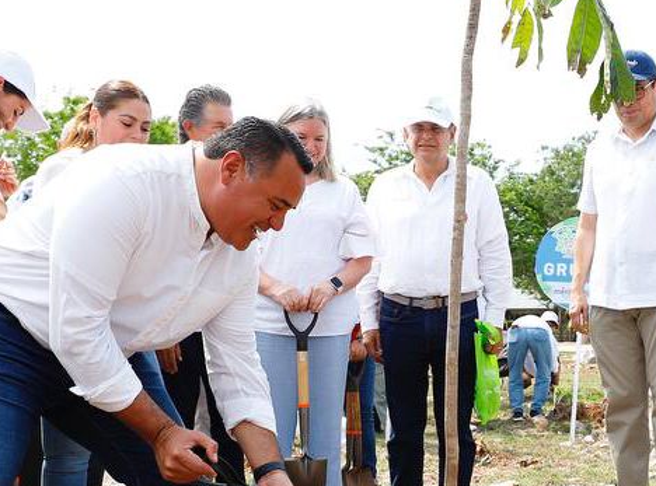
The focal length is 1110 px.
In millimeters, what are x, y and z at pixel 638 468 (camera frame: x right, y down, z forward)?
(1512, 1101, 5370)

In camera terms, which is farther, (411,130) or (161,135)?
(161,135)

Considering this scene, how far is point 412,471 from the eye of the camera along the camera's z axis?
5618 millimetres

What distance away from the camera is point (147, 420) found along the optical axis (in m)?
3.06

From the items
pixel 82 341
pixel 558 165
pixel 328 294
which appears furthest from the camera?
pixel 558 165

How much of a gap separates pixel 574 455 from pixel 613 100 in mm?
6177

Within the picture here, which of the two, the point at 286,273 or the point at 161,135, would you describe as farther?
the point at 161,135

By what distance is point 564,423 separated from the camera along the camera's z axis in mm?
10692

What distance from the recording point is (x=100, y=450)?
3.38 m

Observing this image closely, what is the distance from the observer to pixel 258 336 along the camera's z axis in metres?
5.10

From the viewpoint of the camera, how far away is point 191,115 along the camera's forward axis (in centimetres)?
507

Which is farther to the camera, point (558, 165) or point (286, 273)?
point (558, 165)

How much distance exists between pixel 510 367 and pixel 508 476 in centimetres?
338

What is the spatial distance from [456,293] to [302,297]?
2.08 metres

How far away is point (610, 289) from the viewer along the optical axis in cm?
527

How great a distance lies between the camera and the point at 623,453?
210 inches

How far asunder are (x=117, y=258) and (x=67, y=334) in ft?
0.80

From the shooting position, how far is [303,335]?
5111 mm

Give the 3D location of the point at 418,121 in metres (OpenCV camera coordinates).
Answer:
(0.46, -0.62, 5.63)

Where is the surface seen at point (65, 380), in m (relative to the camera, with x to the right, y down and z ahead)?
(-0.78, 0.41, 3.25)

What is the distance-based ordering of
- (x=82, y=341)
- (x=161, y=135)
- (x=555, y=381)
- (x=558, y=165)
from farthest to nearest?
(x=558, y=165) > (x=161, y=135) > (x=555, y=381) > (x=82, y=341)

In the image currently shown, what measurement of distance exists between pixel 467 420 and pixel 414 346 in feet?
1.49

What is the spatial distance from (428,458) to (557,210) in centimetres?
2402
